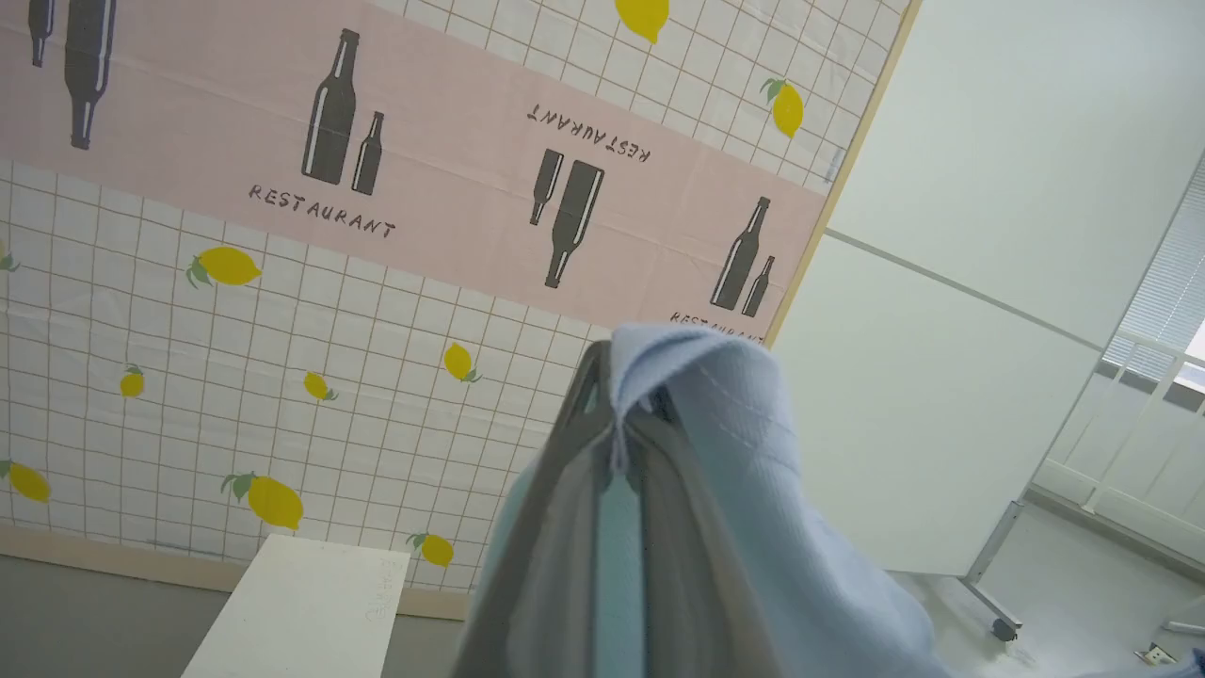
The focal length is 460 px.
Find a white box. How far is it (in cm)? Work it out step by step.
Position in the image: (301, 612)
Edge pixels: (224, 605), (392, 629)
Size in the image = √((392 − 224)² + (629 − 605)²) = 170 px
Real size ≈ 22.2 cm
Distance from the camera = focal length × real size / size in the image = 460 × 22.2 / 170 = 60.1 cm
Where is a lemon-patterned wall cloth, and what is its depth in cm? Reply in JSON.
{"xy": [283, 330], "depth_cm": 61.7}
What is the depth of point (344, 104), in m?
0.550
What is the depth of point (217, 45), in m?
0.503
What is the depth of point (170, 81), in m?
0.504
